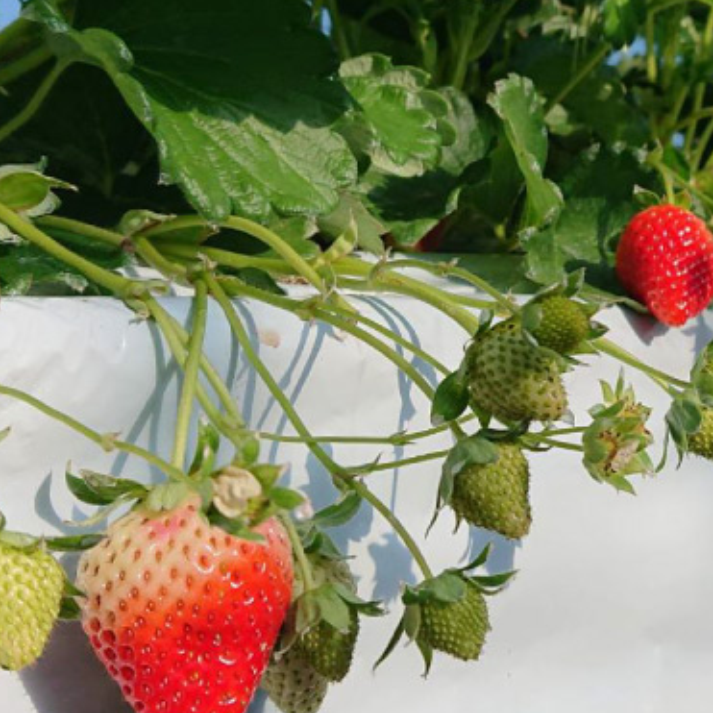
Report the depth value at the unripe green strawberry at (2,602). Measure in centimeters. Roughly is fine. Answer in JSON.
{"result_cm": 35}
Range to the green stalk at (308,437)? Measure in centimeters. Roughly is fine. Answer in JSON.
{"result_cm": 42}
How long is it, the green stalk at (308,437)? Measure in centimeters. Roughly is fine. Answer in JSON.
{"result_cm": 7}
